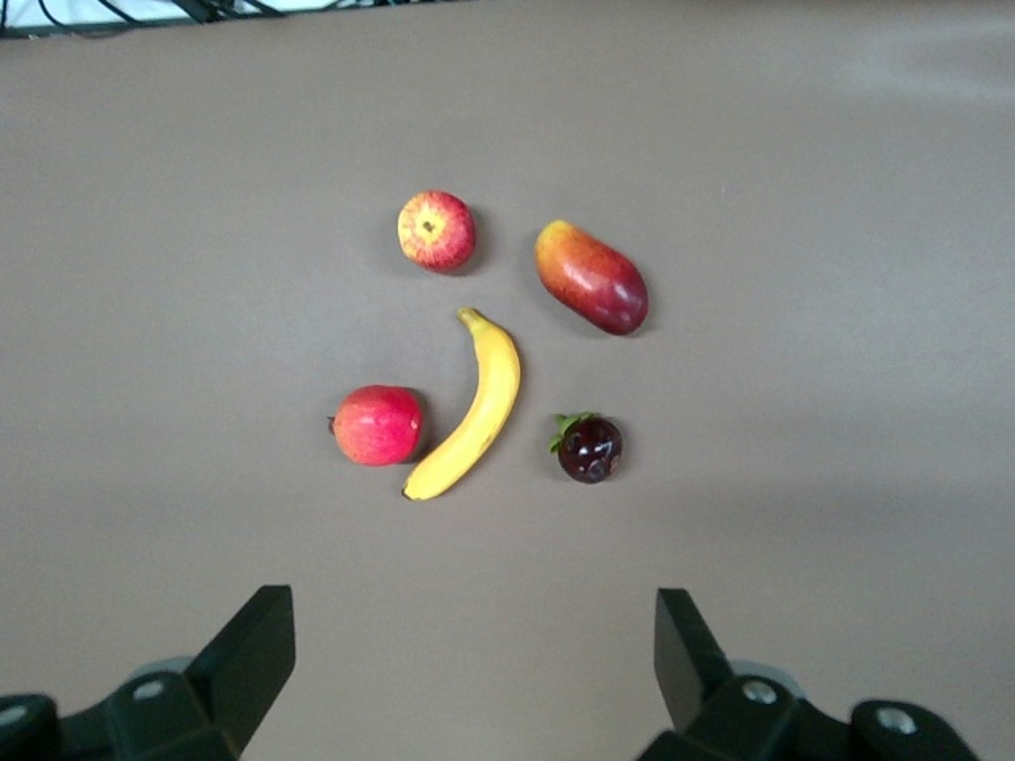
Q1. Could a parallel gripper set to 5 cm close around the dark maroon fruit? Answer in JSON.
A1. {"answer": false}

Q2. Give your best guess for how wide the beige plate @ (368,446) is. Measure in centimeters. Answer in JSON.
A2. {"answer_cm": null}

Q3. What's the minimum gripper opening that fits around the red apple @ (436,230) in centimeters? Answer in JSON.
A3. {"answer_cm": 6.8}

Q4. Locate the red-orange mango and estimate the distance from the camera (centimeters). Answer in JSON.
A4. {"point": [590, 275], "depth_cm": 52.7}

